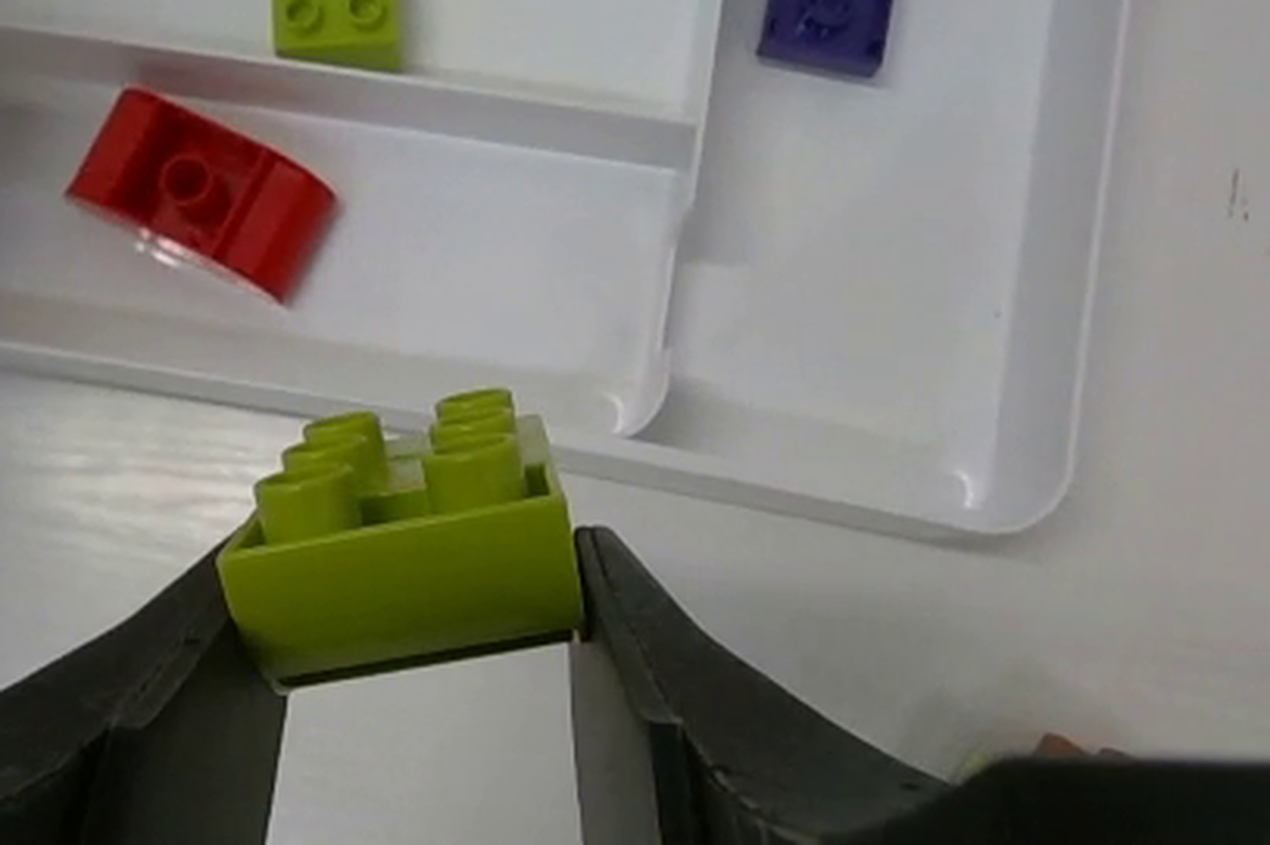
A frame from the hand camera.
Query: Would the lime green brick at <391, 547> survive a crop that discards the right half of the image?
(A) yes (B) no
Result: (A) yes
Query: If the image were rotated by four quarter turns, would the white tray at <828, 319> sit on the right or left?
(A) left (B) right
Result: (B) right
